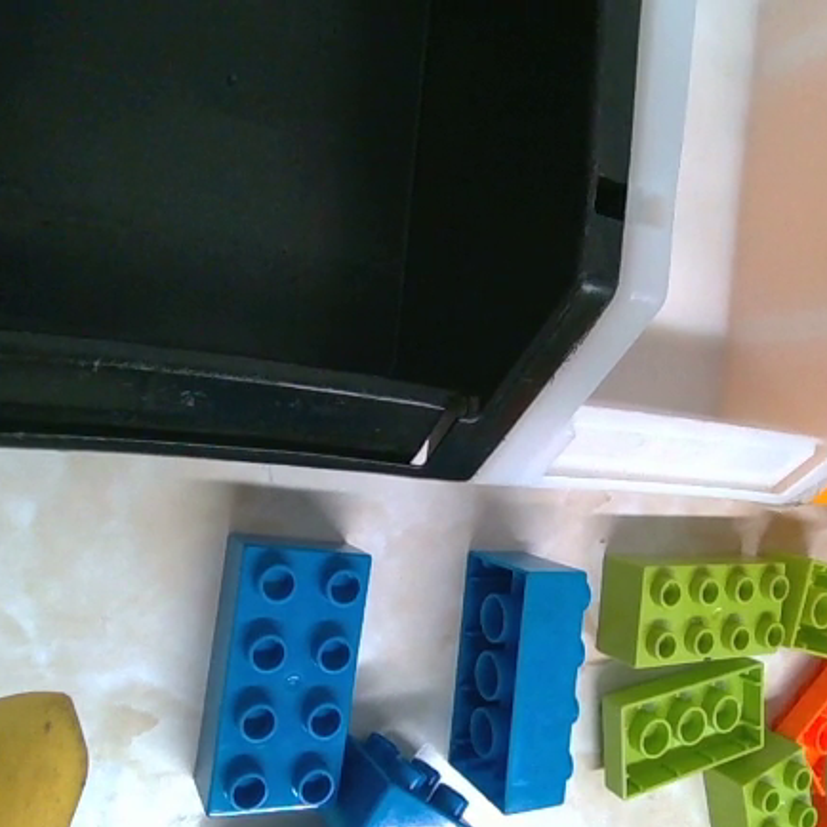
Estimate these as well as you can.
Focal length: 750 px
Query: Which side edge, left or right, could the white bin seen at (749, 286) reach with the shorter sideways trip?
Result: right
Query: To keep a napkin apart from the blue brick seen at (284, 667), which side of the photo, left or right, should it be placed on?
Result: right
